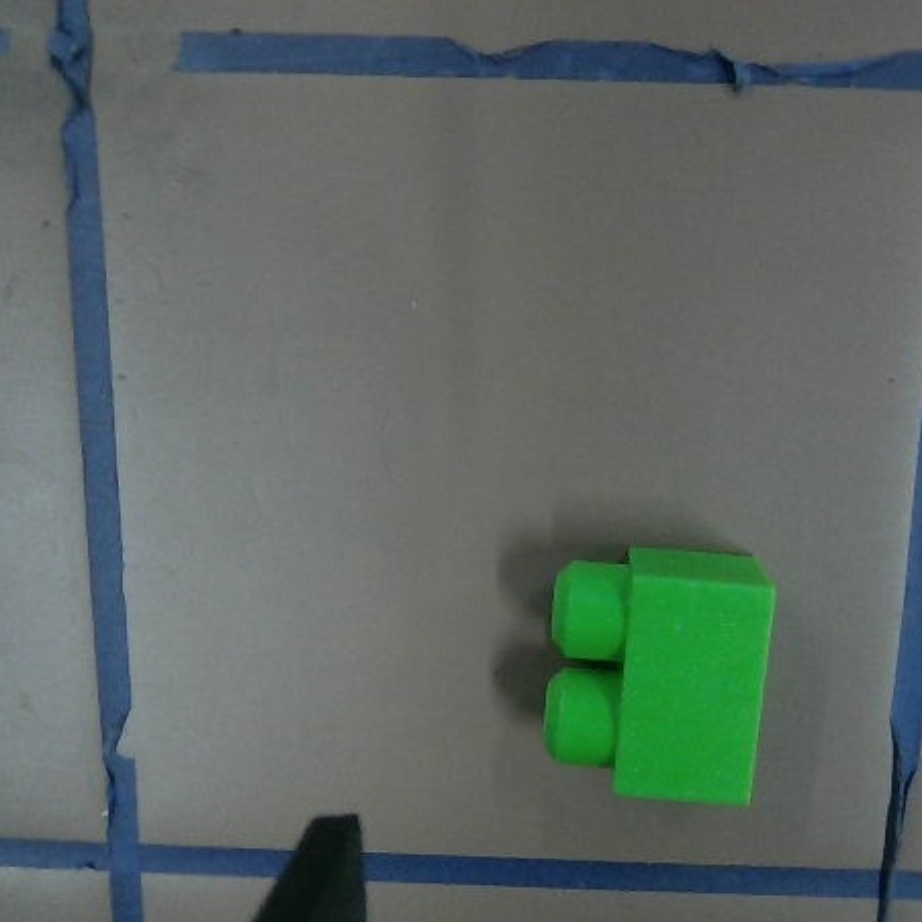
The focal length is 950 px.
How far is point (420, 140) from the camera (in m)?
0.26
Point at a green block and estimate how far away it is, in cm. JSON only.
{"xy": [669, 677], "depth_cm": 25.0}
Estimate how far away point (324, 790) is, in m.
0.30
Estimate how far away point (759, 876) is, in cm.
30.1
